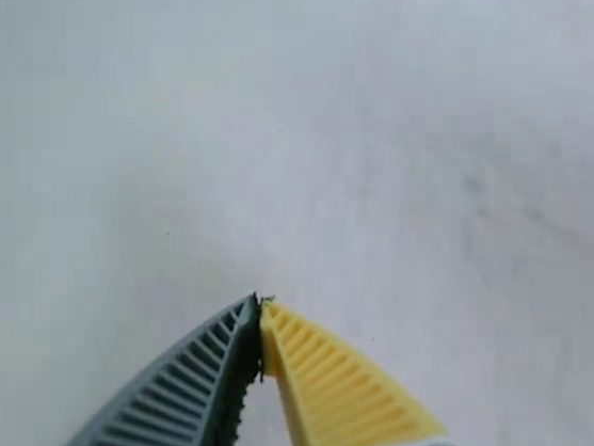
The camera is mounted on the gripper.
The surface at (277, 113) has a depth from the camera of 223 mm.
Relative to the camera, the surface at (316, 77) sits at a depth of 227 mm.
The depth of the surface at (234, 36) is 251 mm.
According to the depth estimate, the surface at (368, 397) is 91 mm from the camera.
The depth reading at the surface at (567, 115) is 192 mm.
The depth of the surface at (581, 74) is 199 mm.
